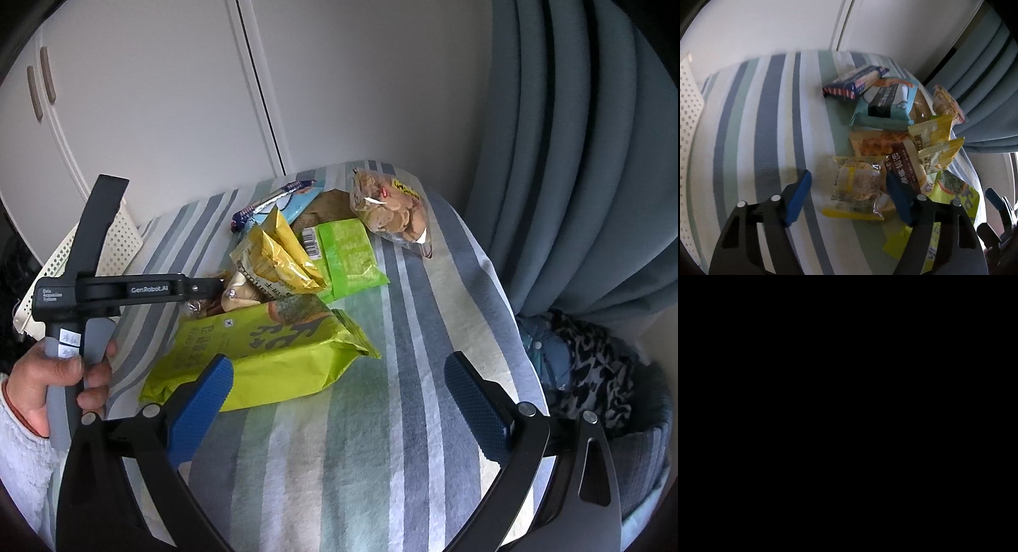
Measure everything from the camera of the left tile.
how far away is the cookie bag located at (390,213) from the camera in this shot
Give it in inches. 8.4 inches
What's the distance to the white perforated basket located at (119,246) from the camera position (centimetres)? 30.8 centimetres
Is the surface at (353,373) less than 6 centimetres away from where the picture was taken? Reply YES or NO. NO
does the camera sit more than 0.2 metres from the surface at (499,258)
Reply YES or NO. YES
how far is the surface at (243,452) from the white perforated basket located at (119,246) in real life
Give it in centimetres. 38.5 centimetres
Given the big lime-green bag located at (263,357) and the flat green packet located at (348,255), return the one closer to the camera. The big lime-green bag
